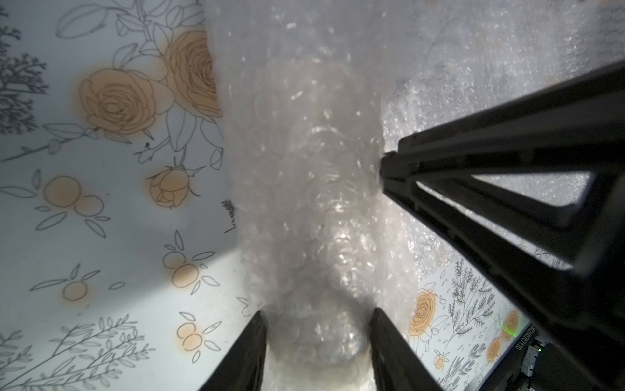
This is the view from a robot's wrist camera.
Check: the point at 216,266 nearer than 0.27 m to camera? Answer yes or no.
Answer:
yes
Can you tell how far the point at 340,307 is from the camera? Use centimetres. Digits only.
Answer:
8.9
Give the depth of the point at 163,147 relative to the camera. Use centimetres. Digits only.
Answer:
10.6
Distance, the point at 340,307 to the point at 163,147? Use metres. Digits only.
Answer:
0.107
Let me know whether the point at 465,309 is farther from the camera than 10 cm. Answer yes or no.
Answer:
yes
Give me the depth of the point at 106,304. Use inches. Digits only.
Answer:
4.1
